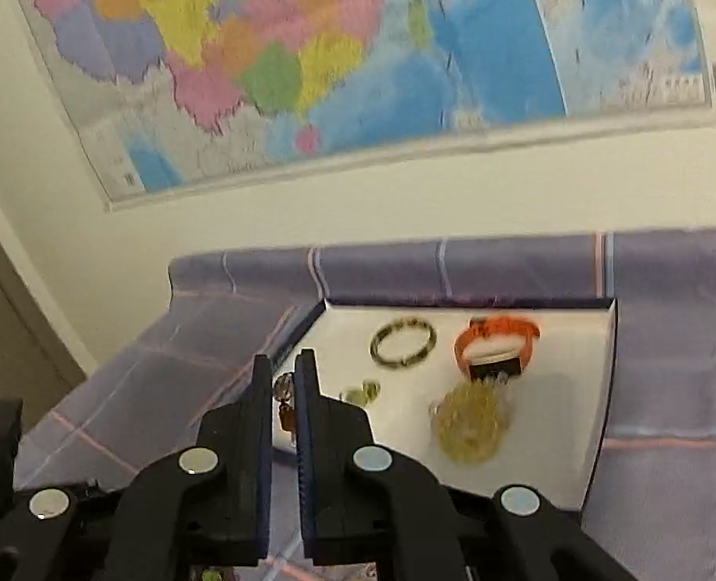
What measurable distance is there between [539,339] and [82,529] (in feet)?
1.237

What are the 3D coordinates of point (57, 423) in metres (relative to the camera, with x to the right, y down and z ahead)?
(-0.373, 0.180, 0.501)

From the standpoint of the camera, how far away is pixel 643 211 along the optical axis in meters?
0.374

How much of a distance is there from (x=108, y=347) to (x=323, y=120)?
1.152 metres

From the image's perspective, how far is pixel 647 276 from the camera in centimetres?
37.8

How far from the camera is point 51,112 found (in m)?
0.726

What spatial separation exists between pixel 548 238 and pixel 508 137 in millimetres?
104

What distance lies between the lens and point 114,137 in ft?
2.210

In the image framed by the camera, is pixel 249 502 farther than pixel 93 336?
No

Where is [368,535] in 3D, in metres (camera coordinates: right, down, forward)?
(0.003, 0.040, 0.070)

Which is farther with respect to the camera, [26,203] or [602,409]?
[26,203]

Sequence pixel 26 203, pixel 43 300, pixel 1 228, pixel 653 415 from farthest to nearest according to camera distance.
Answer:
pixel 43 300, pixel 1 228, pixel 26 203, pixel 653 415

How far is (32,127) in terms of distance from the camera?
0.799m

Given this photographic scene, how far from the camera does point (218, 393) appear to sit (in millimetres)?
471

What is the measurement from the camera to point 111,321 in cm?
115.7

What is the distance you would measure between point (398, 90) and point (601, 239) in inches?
9.26

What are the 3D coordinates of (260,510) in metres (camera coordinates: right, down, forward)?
(-0.015, 0.037, 0.073)

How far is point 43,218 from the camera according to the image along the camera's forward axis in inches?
40.65

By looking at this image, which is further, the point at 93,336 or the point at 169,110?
the point at 93,336

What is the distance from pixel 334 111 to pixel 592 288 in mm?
311

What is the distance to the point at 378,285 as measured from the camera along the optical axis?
548 millimetres

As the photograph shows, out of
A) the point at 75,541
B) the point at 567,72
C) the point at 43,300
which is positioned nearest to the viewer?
the point at 75,541

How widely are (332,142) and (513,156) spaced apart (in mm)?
195
